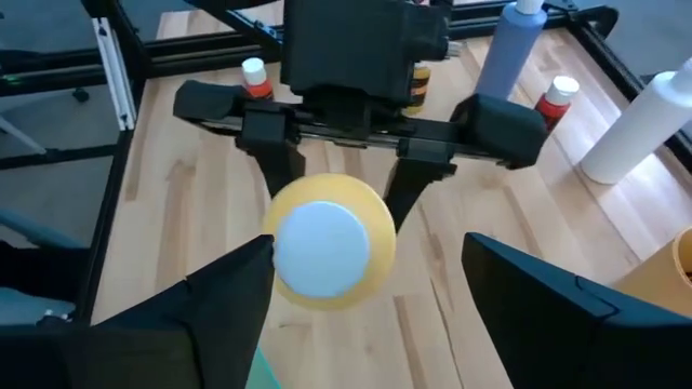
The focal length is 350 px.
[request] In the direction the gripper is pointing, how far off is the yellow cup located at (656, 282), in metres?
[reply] around 0.155 metres
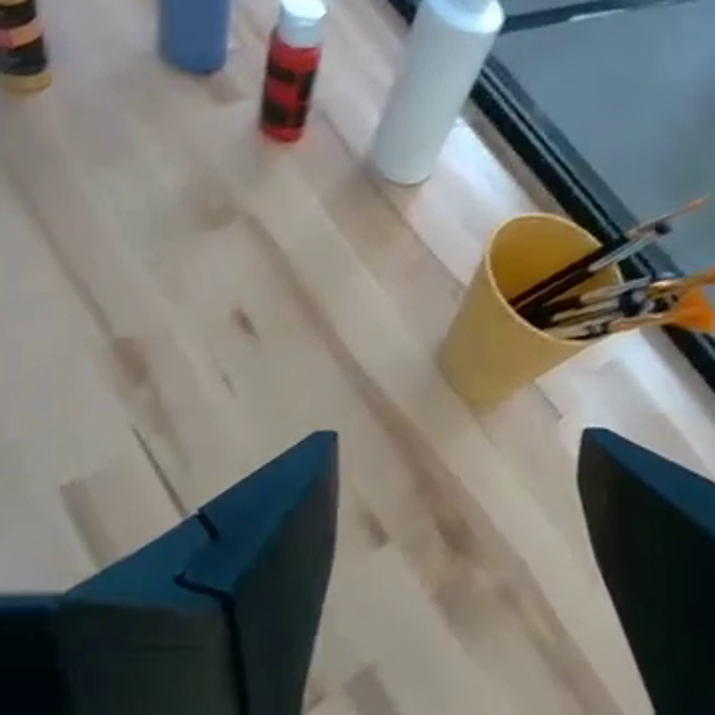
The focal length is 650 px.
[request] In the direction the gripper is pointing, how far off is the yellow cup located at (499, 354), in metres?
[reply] around 0.232 metres
